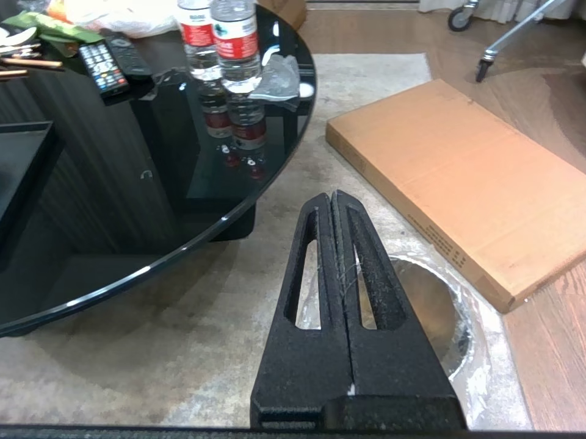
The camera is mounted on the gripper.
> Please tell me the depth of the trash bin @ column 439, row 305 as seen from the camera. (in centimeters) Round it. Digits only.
58
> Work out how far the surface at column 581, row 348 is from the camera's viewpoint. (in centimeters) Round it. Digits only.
81
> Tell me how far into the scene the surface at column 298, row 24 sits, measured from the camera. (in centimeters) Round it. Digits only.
173
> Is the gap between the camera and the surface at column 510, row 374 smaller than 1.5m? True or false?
true
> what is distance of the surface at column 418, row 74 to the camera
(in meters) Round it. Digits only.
1.49
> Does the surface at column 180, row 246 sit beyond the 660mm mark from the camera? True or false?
false
